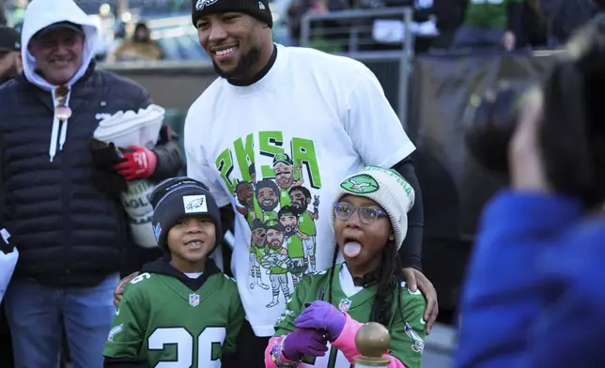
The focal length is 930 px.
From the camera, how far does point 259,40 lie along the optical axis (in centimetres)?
320

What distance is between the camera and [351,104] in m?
3.17

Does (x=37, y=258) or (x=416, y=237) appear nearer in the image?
(x=416, y=237)

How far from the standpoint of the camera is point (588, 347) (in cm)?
115

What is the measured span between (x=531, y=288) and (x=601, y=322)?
146 millimetres

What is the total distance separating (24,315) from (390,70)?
16.1 feet

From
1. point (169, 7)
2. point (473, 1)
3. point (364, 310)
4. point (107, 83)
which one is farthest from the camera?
point (169, 7)

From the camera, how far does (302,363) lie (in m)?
2.97

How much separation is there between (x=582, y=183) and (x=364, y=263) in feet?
5.96

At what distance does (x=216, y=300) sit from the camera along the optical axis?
3.45 meters

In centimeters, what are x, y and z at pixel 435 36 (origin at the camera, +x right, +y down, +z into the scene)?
(129, -144, 908)

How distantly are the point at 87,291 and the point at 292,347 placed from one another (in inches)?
67.6

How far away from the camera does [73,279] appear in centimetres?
409

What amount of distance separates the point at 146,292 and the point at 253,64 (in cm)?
93

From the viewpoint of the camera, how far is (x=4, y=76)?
485cm

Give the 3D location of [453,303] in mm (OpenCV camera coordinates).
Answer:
(1132, 899, 7000)

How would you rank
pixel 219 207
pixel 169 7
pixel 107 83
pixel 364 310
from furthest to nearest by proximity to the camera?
pixel 169 7 → pixel 107 83 → pixel 219 207 → pixel 364 310

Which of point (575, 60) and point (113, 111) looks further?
point (113, 111)

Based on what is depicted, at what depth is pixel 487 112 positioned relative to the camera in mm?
1444

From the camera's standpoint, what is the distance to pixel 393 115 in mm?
3213

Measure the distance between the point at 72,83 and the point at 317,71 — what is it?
1.46 m

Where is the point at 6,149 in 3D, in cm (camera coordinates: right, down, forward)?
(-131, -15, 412)

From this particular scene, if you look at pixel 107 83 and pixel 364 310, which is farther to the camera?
pixel 107 83
